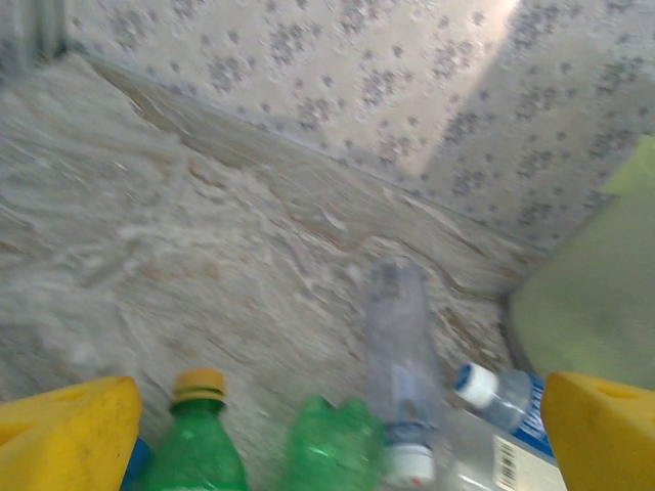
**Keeping the Pocari bottle at (403,373) where it is, which way must the yellow cap at (201,383) be moved to reach it, right or left?
A: right B: left**
A

**Is the yellow cap at (201,383) narrow enough to grasp if the fingers open to 0.03 metres?
A: Yes B: No**
A

**Hey, how would you shift the green bottle at (333,442) so it ends up where the Pocari bottle at (403,373) is? Use the camera's left/right, up/down and forward/back.
A: left: 0.051 metres, up: 0.019 metres, forward: 0.062 metres B: right: 0.051 metres, up: 0.019 metres, forward: 0.062 metres**
B

